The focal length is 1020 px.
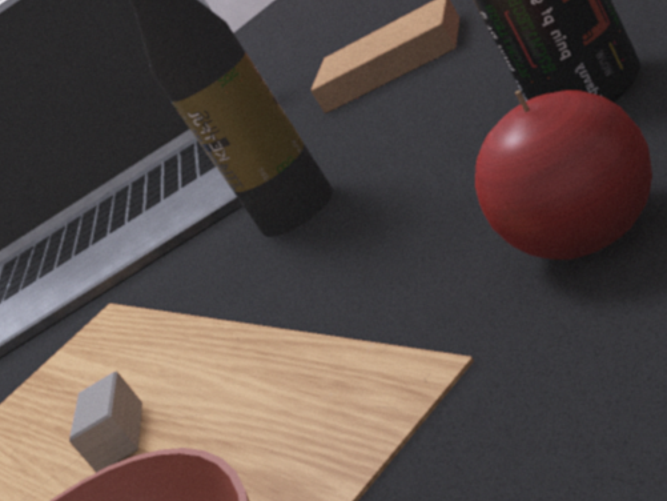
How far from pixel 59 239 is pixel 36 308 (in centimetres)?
14.9

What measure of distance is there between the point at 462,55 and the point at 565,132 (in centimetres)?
38.1

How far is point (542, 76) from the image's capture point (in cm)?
58.5

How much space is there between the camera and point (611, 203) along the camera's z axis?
0.440m

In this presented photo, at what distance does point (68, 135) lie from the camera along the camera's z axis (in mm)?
1006

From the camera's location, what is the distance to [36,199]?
3.323 feet

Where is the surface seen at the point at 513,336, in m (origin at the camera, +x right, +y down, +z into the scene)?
(0.080, 0.038, 0.456)

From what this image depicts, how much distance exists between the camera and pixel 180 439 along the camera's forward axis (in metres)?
0.538

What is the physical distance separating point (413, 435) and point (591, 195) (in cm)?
12.7

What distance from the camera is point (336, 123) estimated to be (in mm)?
839

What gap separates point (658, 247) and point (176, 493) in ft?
0.767

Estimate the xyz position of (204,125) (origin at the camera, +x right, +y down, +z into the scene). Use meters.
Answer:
(-0.085, -0.082, 0.668)

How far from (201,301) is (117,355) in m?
0.067

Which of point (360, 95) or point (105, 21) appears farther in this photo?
point (105, 21)

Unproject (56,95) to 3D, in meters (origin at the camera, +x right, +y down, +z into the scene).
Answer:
(-0.275, -0.154, 1.002)

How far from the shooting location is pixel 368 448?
1.449 ft

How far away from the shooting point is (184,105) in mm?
665

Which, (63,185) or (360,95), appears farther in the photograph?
(63,185)

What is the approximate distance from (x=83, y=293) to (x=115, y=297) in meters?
0.034

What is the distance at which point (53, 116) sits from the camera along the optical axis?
1.004 meters
